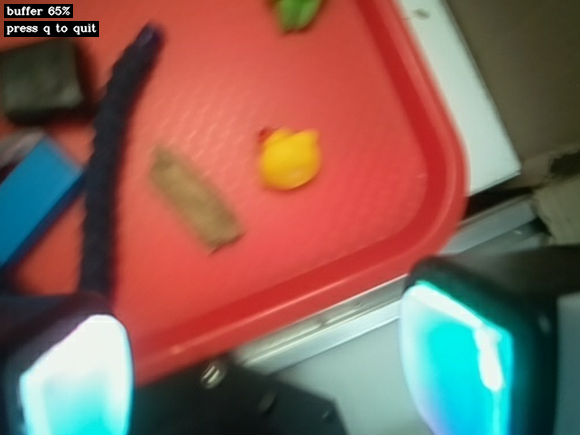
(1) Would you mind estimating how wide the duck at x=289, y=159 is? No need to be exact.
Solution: Around 36 mm.
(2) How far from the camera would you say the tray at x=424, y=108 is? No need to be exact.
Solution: Around 220 mm.
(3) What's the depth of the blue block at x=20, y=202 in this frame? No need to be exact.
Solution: Around 195 mm.
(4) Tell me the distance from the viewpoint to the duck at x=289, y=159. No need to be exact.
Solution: Around 210 mm.
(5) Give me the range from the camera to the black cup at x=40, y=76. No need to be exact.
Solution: Around 195 mm.
